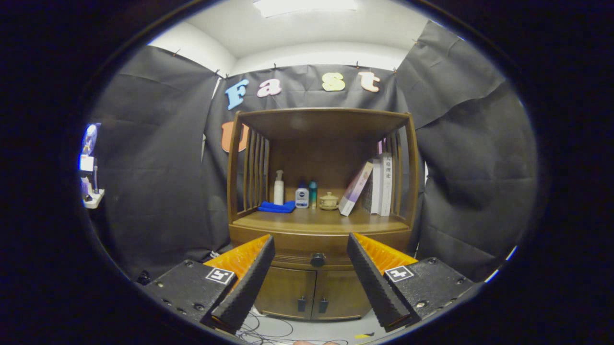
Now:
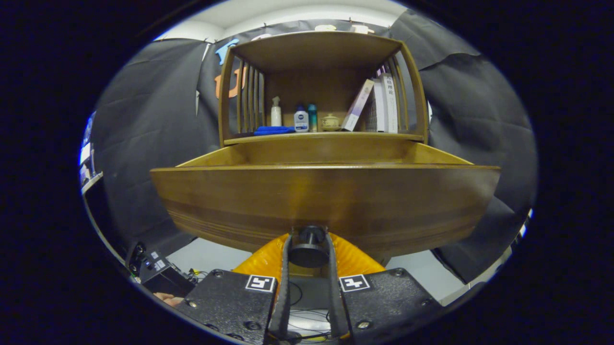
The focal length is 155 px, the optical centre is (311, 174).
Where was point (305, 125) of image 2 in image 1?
[305, 203]
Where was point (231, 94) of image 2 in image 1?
[237, 147]
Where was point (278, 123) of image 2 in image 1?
[280, 200]
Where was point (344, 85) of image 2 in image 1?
[345, 160]
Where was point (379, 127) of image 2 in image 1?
[373, 210]
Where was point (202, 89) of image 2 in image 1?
[209, 134]
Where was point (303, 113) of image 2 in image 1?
[304, 190]
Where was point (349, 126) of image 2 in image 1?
[345, 212]
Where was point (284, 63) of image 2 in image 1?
[289, 134]
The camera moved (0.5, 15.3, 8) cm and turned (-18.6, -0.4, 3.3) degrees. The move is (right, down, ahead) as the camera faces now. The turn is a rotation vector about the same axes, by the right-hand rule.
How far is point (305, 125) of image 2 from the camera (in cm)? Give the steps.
Same point in image 1: (305, 203)
Lens distortion: too large to triangulate
Depth by eye ≈ 61.6 cm
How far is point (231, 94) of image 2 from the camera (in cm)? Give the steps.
Same point in image 1: (237, 147)
Lens distortion: too large to triangulate
Depth by eye ≈ 88.0 cm
